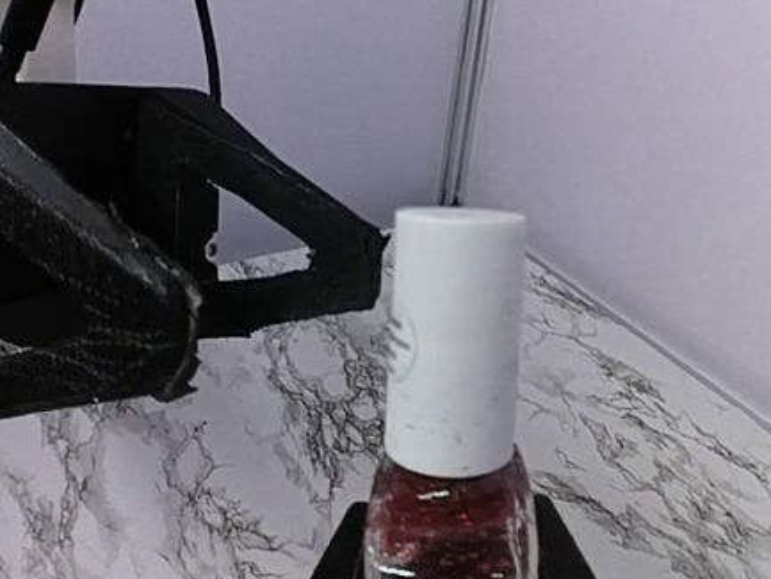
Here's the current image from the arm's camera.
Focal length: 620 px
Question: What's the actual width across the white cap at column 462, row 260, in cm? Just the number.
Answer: 1.4

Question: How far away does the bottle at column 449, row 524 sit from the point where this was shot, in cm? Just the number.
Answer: 6.4

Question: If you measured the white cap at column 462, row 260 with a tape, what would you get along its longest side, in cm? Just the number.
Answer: 3.0

